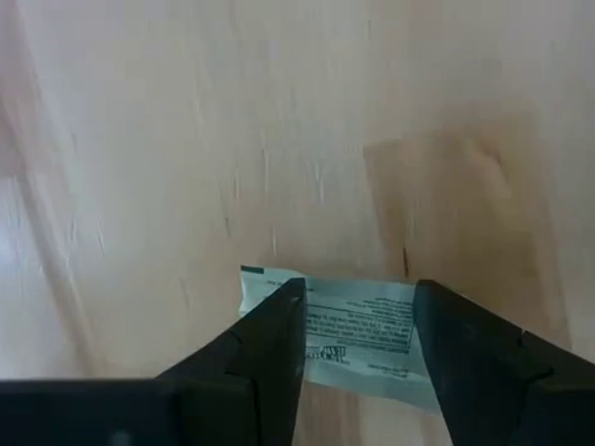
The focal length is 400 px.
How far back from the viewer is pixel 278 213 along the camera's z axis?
104 millimetres

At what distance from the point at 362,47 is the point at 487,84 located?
31 mm

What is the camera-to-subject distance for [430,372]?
9.3 cm

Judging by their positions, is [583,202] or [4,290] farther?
[4,290]

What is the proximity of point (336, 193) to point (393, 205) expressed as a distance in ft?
0.047

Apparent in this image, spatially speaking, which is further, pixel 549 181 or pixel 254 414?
pixel 549 181

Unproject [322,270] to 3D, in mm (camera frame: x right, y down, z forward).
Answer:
(7, 12, 104)

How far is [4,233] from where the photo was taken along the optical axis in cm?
12.1

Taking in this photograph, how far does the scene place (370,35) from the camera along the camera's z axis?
94 mm

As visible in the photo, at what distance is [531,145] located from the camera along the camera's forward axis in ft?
0.295

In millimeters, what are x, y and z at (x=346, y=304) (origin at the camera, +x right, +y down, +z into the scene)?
(13, 21, 104)

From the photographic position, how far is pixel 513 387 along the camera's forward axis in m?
0.058

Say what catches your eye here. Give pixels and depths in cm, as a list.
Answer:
- wooden table (113, 148): 11.1 cm
- flat packet (353, 337): 10.5 cm

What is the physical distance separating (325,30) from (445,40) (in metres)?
0.028

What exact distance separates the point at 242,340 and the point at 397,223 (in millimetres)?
49

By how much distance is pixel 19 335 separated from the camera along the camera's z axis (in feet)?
0.411

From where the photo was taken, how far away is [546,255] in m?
0.093

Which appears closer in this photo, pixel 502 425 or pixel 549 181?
pixel 502 425
